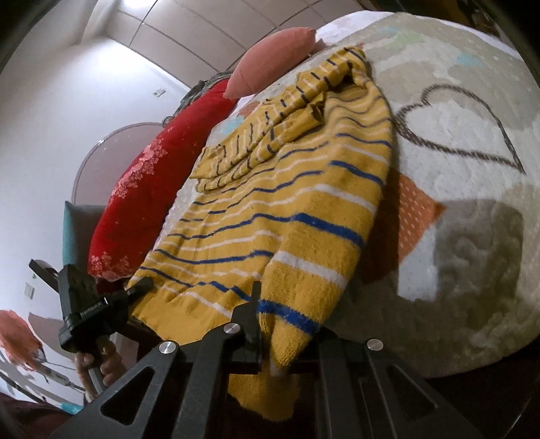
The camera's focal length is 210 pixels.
range the surface at 150,134 to the surface at 210,287 = 77in
the surface at 284,289 depth estimate = 3in
farther object (the surface at 161,118 | the surface at 361,174) = the surface at 161,118
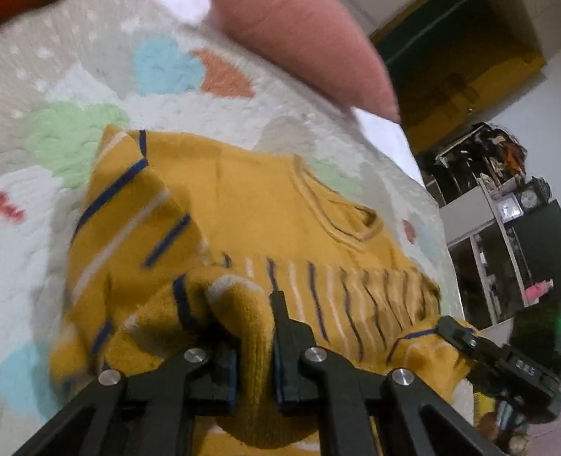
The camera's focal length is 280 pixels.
range the surface at 246,255 to the surface at 152,342 = 4in
the surface at 246,255 depth estimate = 8in
farther object (the surface at 94,327 | the surface at 429,180) = the surface at 429,180
